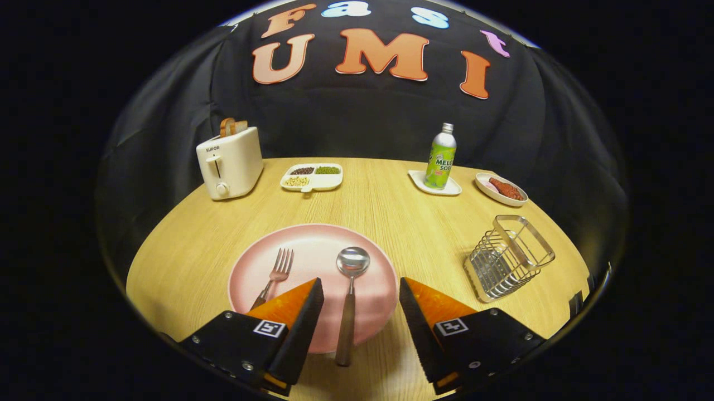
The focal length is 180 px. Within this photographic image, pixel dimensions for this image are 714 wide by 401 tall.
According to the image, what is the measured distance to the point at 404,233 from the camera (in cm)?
30.3

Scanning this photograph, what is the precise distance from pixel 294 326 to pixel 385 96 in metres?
0.730

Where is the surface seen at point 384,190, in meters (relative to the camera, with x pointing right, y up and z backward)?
(0.055, 0.049, -0.435)

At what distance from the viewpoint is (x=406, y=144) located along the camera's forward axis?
66.7 centimetres

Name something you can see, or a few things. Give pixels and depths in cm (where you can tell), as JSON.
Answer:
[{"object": "green bottle", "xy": [440, 157], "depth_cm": 38.9}, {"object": "spoon", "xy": [350, 295], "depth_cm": 18.6}, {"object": "pink plate", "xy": [312, 245], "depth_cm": 25.5}, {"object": "fork", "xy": [277, 271], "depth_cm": 20.4}, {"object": "white toaster", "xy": [230, 161], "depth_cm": 30.6}, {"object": "wire cutlery holder", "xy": [509, 257]}]

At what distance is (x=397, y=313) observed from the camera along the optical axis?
0.172 meters

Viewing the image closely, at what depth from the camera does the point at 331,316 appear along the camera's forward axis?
0.161m

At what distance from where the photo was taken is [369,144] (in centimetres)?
67.2

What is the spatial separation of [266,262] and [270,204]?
182 millimetres

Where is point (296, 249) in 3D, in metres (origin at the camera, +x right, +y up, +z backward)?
(-0.092, -0.069, -0.244)

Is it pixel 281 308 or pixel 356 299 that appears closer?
pixel 281 308

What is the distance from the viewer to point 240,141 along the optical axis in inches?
12.07

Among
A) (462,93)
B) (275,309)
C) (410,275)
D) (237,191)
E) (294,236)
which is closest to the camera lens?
(275,309)

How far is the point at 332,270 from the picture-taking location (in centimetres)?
22.1

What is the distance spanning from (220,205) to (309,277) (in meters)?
0.310

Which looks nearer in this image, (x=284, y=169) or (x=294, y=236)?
(x=294, y=236)

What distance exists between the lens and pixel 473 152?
0.675m

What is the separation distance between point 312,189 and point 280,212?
0.366 ft
